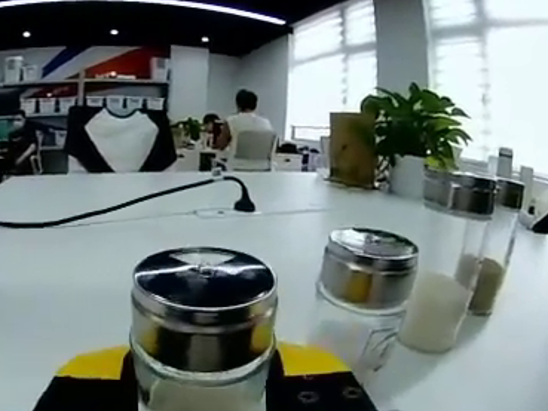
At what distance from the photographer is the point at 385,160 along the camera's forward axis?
1.010 meters

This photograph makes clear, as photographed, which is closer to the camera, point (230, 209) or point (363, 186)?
point (230, 209)

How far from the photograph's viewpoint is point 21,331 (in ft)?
0.459

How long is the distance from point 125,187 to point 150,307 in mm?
686

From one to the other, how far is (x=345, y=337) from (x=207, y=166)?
9.551 feet

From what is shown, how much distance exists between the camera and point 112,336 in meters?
0.166

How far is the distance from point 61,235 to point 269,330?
350 mm

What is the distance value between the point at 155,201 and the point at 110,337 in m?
0.422

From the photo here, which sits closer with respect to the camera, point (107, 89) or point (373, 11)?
point (373, 11)

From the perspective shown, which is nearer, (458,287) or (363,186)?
(458,287)

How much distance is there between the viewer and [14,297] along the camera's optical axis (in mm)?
172

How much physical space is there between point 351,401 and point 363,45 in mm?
3649

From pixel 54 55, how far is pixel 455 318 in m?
5.729

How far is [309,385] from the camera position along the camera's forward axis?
8.3 centimetres

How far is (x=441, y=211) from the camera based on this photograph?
17.3 cm

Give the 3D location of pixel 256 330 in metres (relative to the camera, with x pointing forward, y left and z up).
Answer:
(0.080, 0.004, -0.034)

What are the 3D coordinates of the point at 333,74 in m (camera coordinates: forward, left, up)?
(3.561, -0.787, 1.577)

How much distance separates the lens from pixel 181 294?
0.248ft

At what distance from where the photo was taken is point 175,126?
2.947 metres

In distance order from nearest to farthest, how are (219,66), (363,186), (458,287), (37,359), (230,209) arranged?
(37,359), (458,287), (230,209), (363,186), (219,66)

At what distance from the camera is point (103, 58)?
420.6 cm

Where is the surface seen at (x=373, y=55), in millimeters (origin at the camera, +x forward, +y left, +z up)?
(2964, -1138, 1571)

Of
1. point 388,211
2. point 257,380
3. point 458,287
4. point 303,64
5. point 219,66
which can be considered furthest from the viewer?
point 219,66
